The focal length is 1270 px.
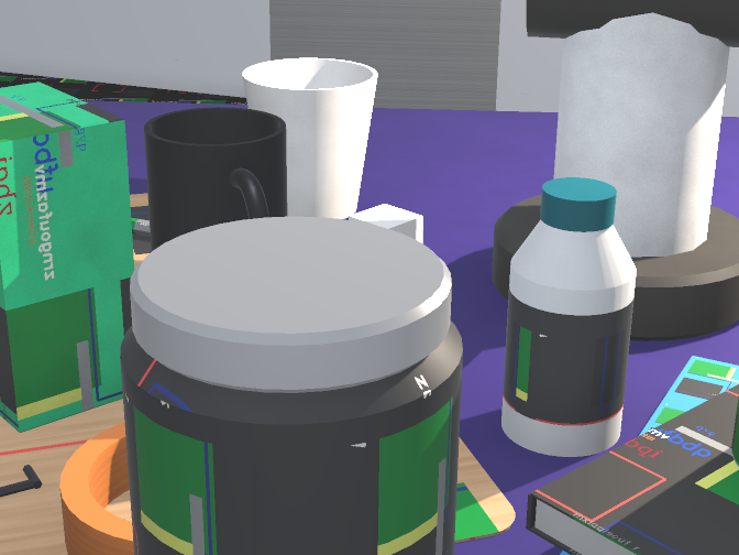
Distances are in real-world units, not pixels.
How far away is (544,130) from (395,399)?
71.8cm

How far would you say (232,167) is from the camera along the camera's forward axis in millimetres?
630

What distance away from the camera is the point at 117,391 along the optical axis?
1.863ft

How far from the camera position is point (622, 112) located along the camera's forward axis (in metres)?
0.621

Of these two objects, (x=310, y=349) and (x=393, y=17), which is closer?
(x=310, y=349)

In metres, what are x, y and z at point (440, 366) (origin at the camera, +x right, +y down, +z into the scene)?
(0.017, 0.021, 0.307)

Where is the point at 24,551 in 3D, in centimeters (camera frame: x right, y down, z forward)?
(-12.6, 10.0, 46.4)

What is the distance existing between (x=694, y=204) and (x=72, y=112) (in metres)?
0.313

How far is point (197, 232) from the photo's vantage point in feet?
1.114

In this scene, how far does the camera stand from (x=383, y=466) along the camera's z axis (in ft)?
0.973

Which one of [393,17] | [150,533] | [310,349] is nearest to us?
[310,349]

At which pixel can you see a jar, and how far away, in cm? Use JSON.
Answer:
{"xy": [291, 392], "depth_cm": 28.7}

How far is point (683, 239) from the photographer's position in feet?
2.132

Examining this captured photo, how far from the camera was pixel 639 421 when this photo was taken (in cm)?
56.0

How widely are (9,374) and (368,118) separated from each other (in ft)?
1.036

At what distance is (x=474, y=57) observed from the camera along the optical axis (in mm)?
1816

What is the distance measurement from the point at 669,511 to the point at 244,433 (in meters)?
0.206

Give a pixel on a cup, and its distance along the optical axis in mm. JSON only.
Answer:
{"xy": [318, 128], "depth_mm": 751}

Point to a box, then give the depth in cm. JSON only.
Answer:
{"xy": [29, 247], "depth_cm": 51.8}
